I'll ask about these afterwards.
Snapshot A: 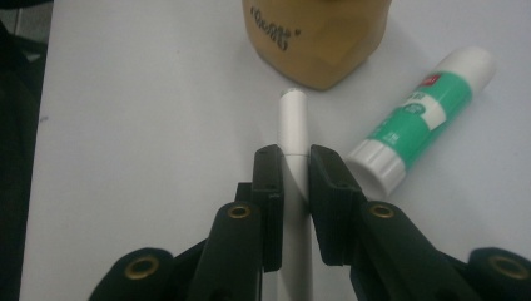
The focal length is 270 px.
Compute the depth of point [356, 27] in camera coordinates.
0.127 meters
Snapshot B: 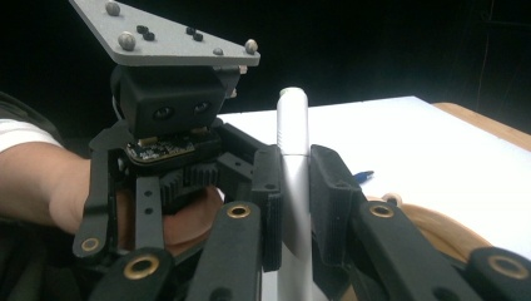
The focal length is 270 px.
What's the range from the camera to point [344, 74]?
1.173 meters
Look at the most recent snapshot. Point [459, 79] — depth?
1.267 meters
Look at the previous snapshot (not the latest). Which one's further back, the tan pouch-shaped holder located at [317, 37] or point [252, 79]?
point [252, 79]
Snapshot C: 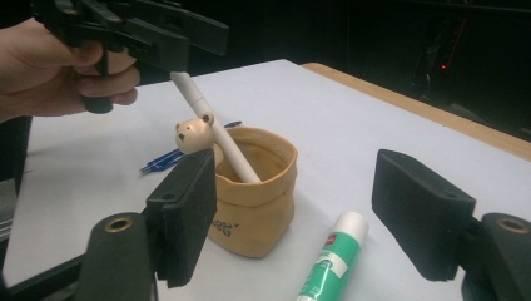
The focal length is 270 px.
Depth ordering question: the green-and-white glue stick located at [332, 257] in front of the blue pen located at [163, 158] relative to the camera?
yes
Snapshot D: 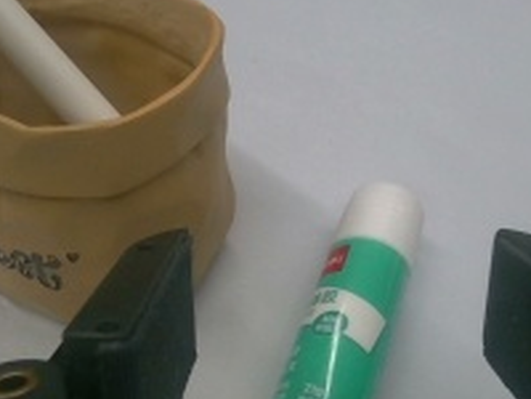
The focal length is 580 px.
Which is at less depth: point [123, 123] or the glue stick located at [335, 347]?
point [123, 123]
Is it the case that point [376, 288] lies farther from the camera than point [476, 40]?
no
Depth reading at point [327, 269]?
0.163 meters
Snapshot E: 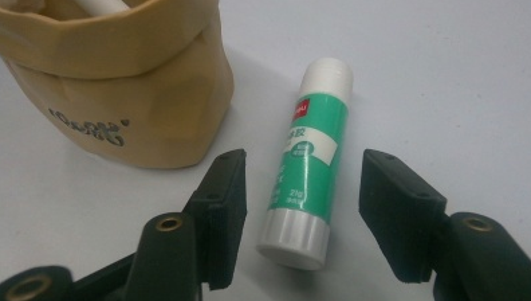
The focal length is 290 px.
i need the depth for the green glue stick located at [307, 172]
0.109 meters
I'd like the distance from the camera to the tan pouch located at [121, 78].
0.090 meters
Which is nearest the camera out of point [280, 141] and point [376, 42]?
point [280, 141]
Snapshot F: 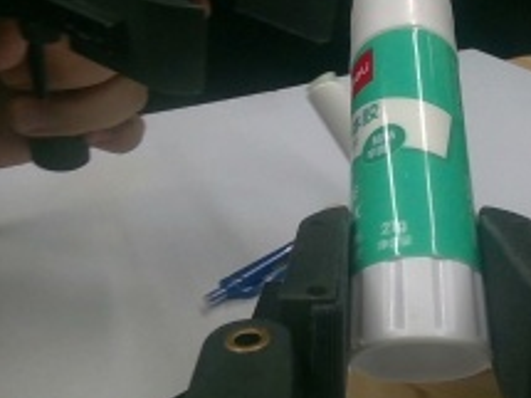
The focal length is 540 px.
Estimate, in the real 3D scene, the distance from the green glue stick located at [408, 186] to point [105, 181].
0.343 meters
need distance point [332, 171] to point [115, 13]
0.260 meters
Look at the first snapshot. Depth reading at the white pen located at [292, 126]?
0.097 meters
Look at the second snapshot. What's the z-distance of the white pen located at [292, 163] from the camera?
0.094 meters
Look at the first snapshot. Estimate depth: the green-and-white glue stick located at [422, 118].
0.122 meters
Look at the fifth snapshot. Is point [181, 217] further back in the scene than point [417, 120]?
no
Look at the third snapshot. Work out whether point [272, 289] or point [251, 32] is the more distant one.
point [251, 32]
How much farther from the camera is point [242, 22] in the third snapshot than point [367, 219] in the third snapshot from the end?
1.012 meters
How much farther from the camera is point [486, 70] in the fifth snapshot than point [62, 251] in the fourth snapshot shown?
0.031 meters
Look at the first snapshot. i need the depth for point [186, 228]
0.129 meters
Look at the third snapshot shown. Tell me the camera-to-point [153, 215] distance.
0.067 meters
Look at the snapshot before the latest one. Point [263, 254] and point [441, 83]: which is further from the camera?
point [441, 83]
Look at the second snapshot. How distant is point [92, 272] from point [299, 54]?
1.083 meters
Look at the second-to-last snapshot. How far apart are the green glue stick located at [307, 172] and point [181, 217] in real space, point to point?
0.055 meters
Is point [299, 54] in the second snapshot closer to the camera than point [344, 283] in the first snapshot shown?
no
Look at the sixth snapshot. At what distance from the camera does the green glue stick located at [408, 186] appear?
0.091 meters
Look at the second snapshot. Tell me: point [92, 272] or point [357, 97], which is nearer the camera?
point [92, 272]
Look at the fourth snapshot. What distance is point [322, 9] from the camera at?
0.313 meters
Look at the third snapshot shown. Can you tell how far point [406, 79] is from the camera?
1.508 meters
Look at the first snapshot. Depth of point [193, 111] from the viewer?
0.161 meters
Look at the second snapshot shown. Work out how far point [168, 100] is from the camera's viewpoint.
0.128 meters
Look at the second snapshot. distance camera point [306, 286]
0.081 meters
